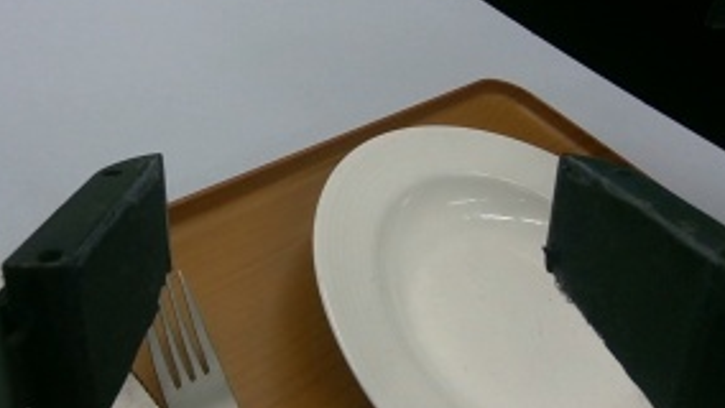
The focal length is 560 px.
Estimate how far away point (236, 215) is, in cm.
27.5
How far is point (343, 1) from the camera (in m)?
0.505
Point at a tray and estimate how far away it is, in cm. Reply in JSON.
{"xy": [241, 223], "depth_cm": 27.3}
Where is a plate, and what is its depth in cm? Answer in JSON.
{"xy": [488, 371], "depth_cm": 24.0}
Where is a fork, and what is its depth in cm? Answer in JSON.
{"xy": [200, 396], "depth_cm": 20.3}
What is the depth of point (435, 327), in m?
0.250
